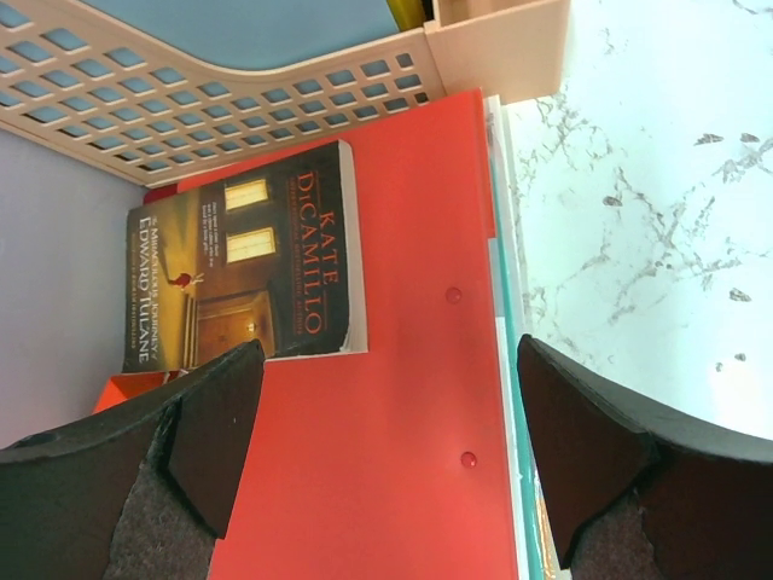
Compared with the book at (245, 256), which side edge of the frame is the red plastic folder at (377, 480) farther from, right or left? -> left
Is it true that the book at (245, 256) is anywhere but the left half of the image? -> no
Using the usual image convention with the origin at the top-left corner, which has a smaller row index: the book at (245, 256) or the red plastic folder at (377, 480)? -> the book
